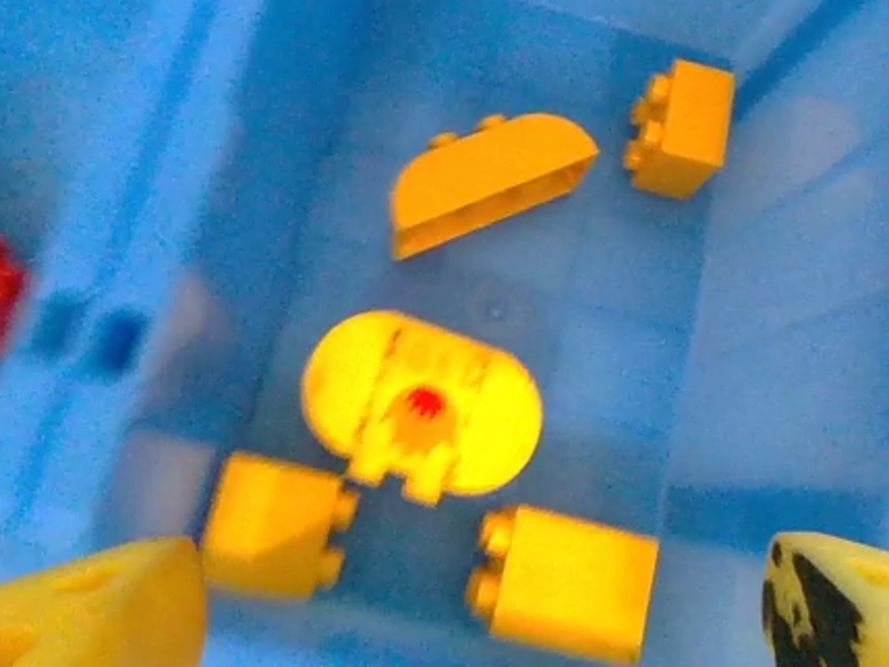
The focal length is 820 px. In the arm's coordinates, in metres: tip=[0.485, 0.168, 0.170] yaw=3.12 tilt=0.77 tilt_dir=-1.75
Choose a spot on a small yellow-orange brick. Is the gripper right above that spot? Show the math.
Small yellow-orange brick: pixel (684, 121)
Going straight down, the gripper lands at: (407, 545)
Gap right in the picture ≈ 0.079 m
Gap up in the picture ≈ 0.121 m
Picture right, in the arm's axes = (cos(yaw), sin(yaw)) = (cos(3.12), sin(3.12)) = (-1.000, 0.022)
Picture up, in the arm's axes = (-sin(yaw), cos(yaw)) = (-0.022, -1.000)
Move = gap right × picture right + gap up × picture up = 0.079 × (-1.000, 0.022) + 0.121 × (-0.022, -1.000) = (-0.082, -0.119) m
Goal = tip + move = (0.485, 0.168) + (-0.082, -0.119) = (0.403, 0.049) m
Length of the move = √((-0.082)² + (-0.119)²) = 0.145 m
Lined up (within 0.02 m)? 0.145 ≥ 0.02, so no
